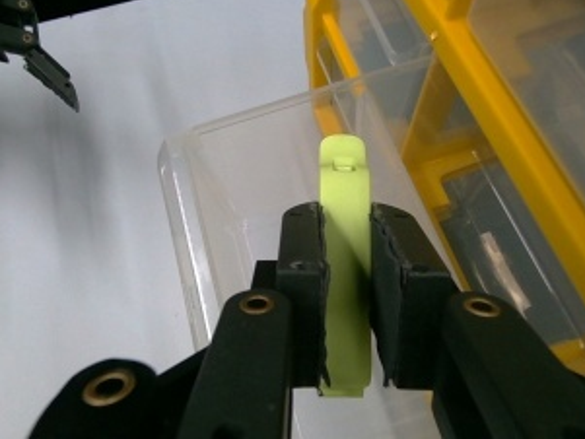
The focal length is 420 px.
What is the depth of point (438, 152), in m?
0.22
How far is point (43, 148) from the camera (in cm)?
38.0
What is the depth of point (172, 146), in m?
0.15
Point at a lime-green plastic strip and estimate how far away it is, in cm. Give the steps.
Pixel: (344, 171)
Endpoints: (345, 135), (345, 395)
Span in the image = 395 − 135 = 260 px
Physical span ≈ 5.9 cm
Depth = focal length × physical span ÷ span in the image = 420 × 5.9 ÷ 260 = 9.5 cm
